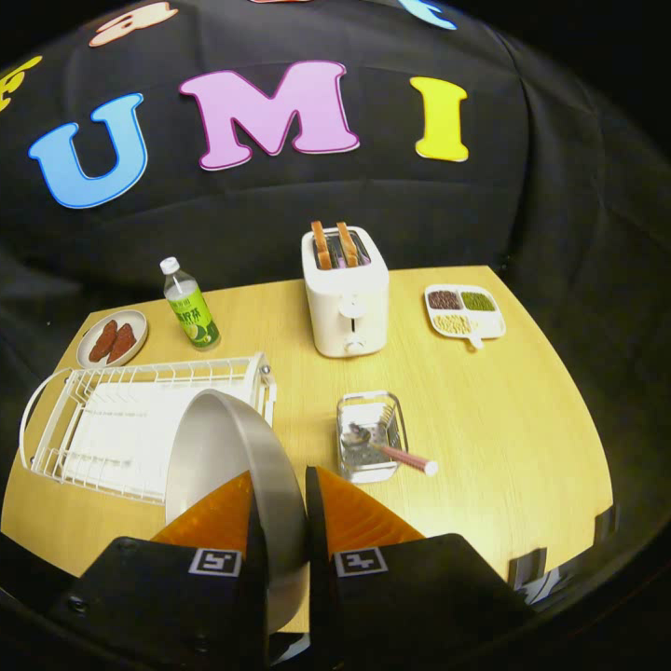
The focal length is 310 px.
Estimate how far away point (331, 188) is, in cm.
57.8
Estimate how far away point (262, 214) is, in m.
0.614
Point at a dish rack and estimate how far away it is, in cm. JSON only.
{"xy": [103, 448], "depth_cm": 41.2}
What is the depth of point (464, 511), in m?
0.277
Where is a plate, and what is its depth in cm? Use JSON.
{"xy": [132, 318], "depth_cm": 64.5}
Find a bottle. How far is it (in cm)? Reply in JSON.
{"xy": [183, 292], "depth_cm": 45.5}
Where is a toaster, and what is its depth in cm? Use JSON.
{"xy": [348, 287], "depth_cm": 38.9}
